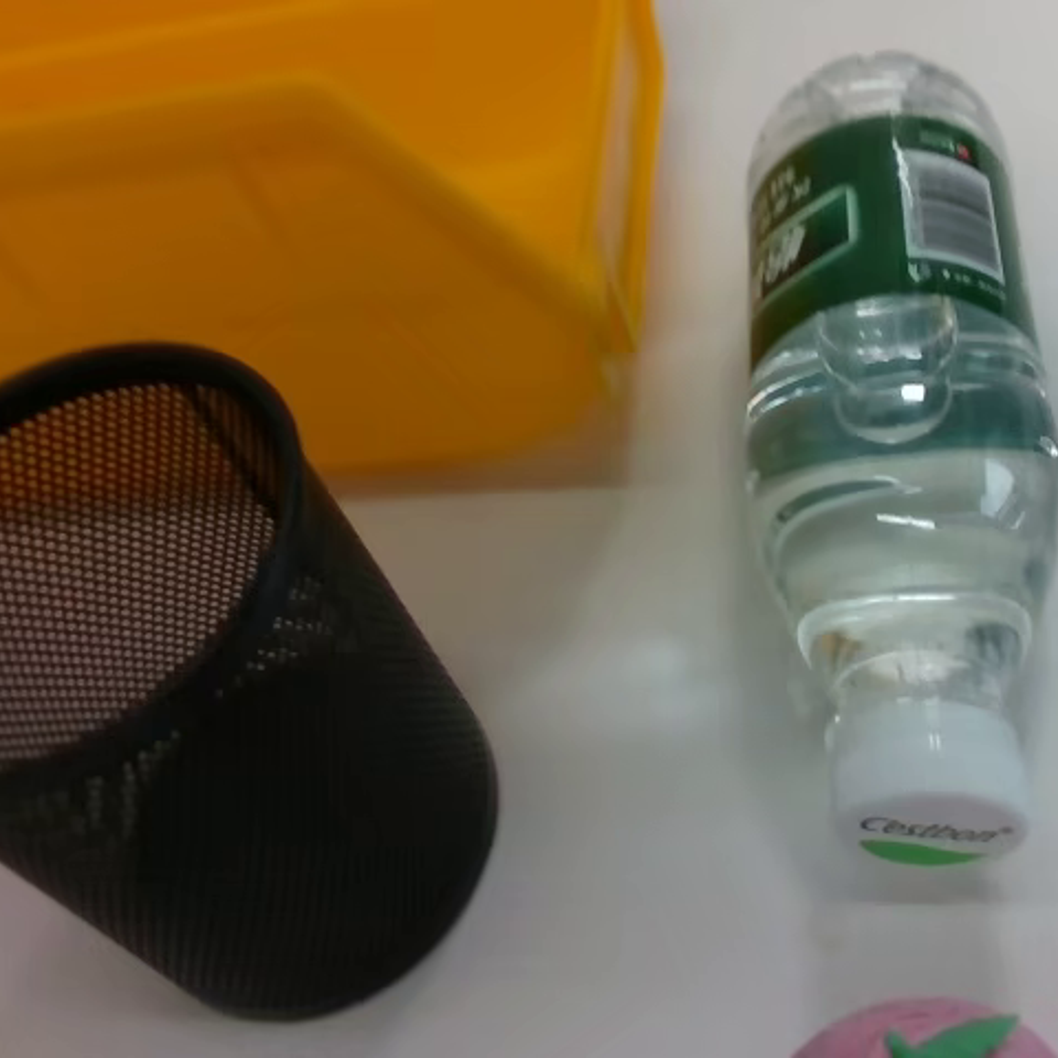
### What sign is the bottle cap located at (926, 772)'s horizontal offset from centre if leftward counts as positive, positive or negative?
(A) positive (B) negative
B

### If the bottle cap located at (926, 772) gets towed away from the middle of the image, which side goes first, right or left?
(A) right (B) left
A

